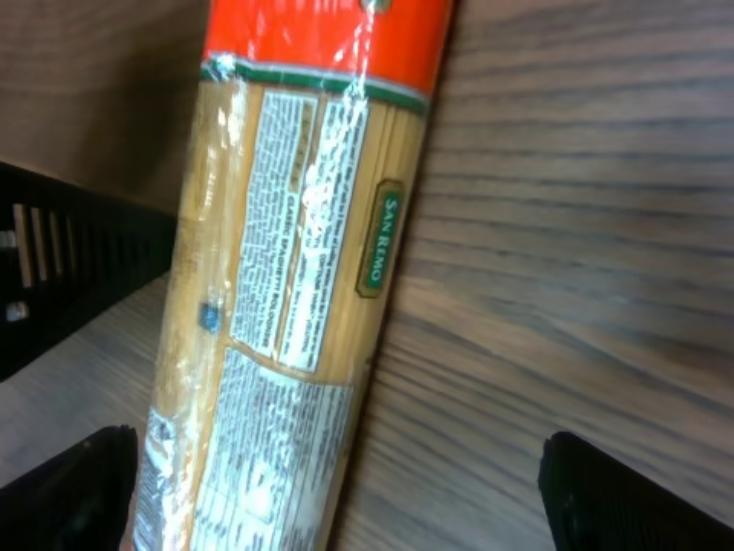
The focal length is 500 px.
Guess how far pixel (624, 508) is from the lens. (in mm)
About 70 mm.
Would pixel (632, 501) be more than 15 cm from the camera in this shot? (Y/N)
N.
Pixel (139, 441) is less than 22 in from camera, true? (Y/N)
Y.
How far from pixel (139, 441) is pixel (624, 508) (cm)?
About 21.7 cm.
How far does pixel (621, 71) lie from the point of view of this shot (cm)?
About 12.4 cm.
